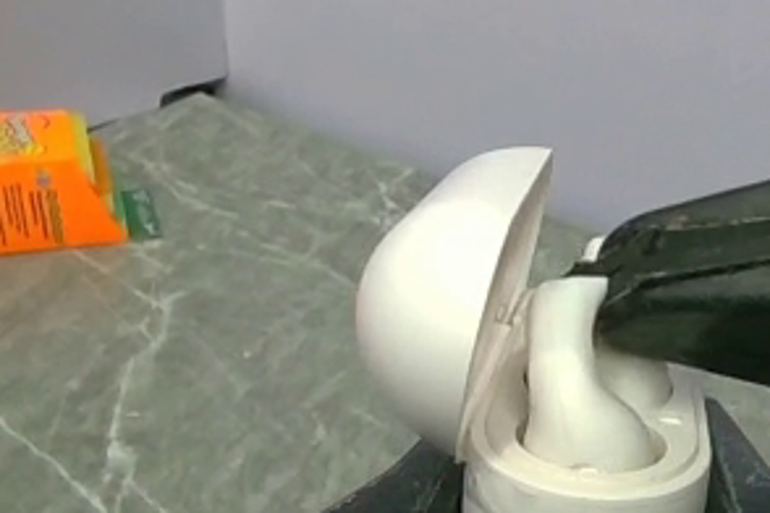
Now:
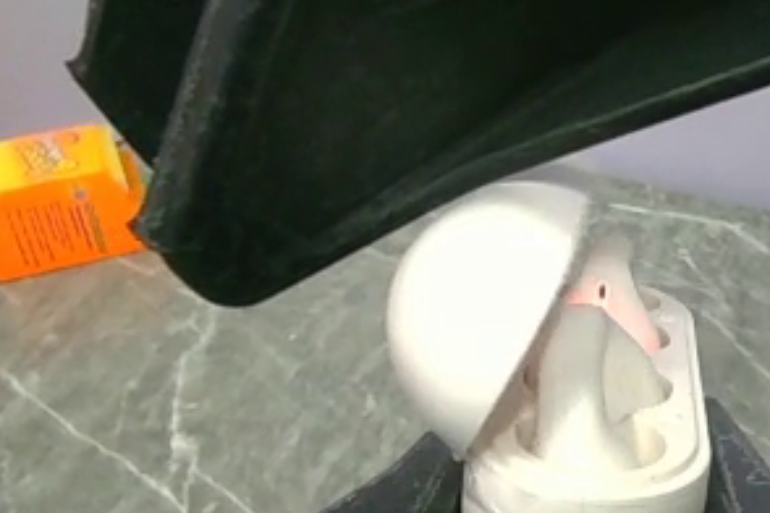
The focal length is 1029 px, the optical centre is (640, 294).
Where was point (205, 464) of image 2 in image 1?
[141, 477]
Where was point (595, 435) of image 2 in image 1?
moved
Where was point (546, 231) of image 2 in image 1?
moved
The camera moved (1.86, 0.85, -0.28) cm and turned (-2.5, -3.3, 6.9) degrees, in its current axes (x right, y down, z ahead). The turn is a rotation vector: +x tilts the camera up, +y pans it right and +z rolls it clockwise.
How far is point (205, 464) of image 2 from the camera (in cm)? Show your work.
Match in image 1: (141, 477)
Lens distortion: small
With the camera's turn undone = (141, 477) rotated by (2.5, 3.3, -6.9) degrees = (238, 480)
Parallax in x = 238 − 205 = 33 px
Pixels from centre = 238 − 640 = -402 px
Depth = (focal length × move right − pixels from centre × move ahead) ÷ parallax = (1029 × 1.86 − (-402) × (-0.28)) ÷ 33 = (1913.94 − 112.56) ÷ 33 = 1801.38 ÷ 33 = 54.6 cm
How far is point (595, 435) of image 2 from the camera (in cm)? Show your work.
Match in image 1: it moved, so can't triangulate
Depth by eye ≈ 10.4 cm
